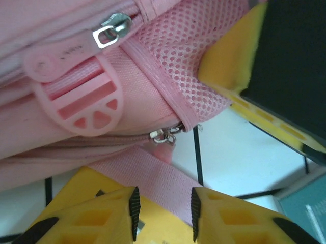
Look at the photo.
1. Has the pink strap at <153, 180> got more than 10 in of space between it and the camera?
No
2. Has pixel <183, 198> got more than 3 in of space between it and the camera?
Yes
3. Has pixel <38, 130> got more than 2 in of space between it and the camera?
Yes
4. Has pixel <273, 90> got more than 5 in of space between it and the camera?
No
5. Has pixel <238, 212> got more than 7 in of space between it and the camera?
No
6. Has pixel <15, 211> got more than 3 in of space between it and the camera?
Yes
